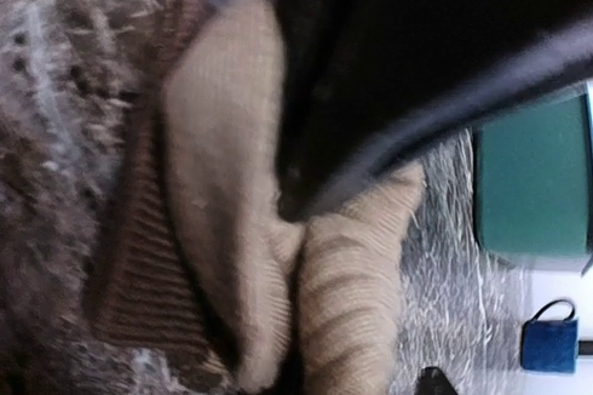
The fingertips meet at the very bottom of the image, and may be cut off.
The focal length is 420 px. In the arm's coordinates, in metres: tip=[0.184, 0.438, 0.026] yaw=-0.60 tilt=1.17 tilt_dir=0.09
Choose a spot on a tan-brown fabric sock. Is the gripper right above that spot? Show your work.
Tan-brown fabric sock: at (350, 267)
Going straight down, the gripper lands at: (301, 379)
Offset right in the picture ≈ -0.021 m (as if seen from straight overhead; perspective puts the point's pixel right of the landing spot)
Offset up in the picture ≈ 0.032 m
Picture right, in the arm's axes = (cos(yaw), sin(yaw)) = (cos(-0.60), sin(-0.60)) = (0.825, -0.565)
Picture up, in the arm's axes = (-sin(yaw), cos(yaw)) = (0.565, 0.825)
Move = offset right × picture right + offset up × picture up = -0.021 × (0.825, -0.565) + 0.032 × (0.565, 0.825) = (0.001, 0.038) m
New position = tip + move = (0.184, 0.438) + (0.001, 0.038) = (0.185, 0.476) m
Distance to move = √(0.001² + 0.038²) = 0.038 m
Lined up (within 0.02 m)? 0.038 ≥ 0.02, so no
